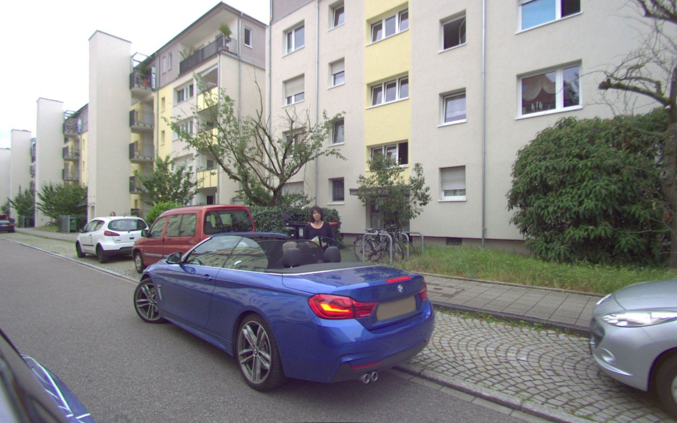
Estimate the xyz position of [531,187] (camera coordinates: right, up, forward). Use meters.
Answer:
(4.73, 0.52, 8.39)

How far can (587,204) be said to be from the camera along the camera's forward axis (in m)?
7.44

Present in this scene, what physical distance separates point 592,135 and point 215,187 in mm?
21558

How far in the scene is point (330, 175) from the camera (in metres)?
16.8

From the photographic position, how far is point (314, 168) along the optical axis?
17572mm

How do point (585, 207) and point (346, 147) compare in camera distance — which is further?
point (346, 147)

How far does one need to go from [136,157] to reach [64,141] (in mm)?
25885

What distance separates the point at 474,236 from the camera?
12.3m

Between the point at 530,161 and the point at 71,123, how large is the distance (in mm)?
60592

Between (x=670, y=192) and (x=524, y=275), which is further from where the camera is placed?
(x=670, y=192)

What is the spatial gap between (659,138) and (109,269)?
1404 centimetres

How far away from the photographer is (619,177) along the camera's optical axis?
7.03m

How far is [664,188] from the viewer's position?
786cm

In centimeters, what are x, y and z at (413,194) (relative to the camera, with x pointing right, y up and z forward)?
(260, 50, 1145)

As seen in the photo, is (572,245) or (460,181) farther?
(460,181)

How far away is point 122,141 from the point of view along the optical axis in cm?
3008

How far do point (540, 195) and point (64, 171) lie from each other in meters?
54.9

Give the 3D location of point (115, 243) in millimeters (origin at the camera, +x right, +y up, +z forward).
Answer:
(-7184, -1077, 11606)

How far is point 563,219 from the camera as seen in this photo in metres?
7.84

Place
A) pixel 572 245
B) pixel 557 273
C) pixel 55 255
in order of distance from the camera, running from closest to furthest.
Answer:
pixel 557 273, pixel 572 245, pixel 55 255

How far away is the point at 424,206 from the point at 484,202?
229 cm

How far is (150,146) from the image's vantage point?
3275 centimetres

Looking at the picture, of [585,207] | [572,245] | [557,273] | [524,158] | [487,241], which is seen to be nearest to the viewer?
[557,273]
